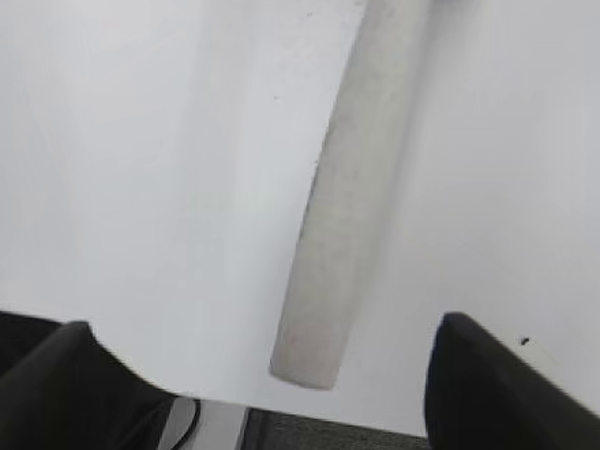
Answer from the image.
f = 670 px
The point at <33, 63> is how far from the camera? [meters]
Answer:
Around 0.259 meters
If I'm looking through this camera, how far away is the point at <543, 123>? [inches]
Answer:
Around 10.8 inches
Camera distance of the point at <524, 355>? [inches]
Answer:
Around 11.8 inches
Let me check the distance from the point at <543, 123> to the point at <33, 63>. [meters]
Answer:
Around 0.203 meters
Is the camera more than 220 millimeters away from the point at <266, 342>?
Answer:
Yes
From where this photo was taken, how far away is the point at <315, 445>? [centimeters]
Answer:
Around 115.1 centimeters
